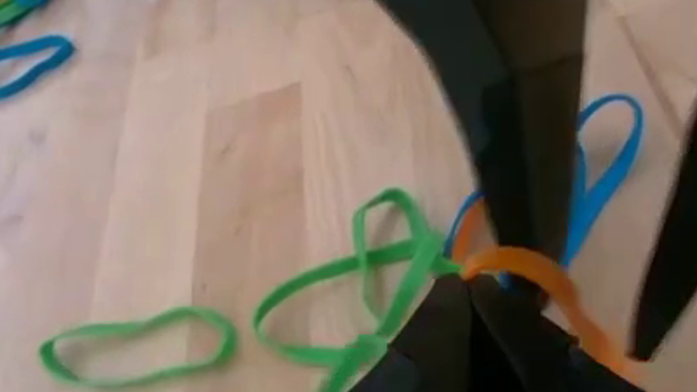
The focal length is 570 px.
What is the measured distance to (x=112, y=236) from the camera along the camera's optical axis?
255 millimetres

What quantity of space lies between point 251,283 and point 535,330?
15.4 cm

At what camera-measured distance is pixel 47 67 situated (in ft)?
1.119

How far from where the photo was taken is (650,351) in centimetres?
9.4

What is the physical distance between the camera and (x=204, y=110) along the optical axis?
27.8 cm

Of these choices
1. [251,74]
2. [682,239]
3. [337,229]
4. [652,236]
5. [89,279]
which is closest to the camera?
[682,239]

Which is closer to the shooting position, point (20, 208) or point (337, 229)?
point (337, 229)

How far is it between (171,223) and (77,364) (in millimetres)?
63

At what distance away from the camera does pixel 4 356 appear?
24.2cm

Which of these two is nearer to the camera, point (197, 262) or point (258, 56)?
point (197, 262)

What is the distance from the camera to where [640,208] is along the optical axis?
0.574 feet

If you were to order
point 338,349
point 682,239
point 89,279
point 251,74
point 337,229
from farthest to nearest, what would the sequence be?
point 251,74 → point 89,279 → point 337,229 → point 338,349 → point 682,239

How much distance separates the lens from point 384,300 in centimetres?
19.2

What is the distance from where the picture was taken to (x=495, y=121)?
0.094 meters

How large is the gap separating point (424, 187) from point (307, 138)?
0.199 ft

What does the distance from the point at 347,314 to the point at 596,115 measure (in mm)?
115

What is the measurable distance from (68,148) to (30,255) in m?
0.058

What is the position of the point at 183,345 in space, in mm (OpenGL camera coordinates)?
(-59, -55, -213)

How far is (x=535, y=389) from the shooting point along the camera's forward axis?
6.3cm

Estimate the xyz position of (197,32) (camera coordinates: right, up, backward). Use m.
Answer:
(-0.078, 0.086, -0.312)

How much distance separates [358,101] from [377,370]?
188mm

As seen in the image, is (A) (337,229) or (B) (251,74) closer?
(A) (337,229)

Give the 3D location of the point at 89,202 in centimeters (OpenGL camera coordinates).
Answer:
(-11.6, -0.3, -27.2)
